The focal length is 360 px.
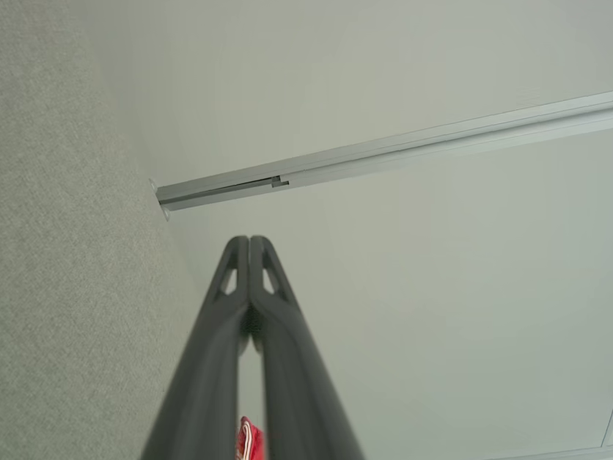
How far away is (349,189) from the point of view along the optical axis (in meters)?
0.763

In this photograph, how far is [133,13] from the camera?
0.570m

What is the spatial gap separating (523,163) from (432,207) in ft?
0.614

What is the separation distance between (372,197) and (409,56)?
27.3cm

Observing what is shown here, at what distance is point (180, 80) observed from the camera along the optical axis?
2.055ft

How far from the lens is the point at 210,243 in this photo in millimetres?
807

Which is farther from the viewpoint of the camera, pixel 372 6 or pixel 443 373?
pixel 443 373

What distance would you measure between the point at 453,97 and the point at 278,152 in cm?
33.3

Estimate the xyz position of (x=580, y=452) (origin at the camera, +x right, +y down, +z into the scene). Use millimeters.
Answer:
(816, 666, 1156)

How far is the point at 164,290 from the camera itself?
0.362 metres

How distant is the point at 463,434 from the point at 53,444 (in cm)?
119.2

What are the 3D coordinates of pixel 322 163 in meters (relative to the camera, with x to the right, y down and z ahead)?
(0.030, -0.134, 0.724)

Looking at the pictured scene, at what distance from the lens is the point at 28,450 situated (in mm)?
166

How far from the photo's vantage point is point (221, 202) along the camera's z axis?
76.3 centimetres

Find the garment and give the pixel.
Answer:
(250,457)

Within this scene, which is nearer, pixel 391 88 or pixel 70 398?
pixel 70 398

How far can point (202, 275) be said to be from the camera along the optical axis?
842mm
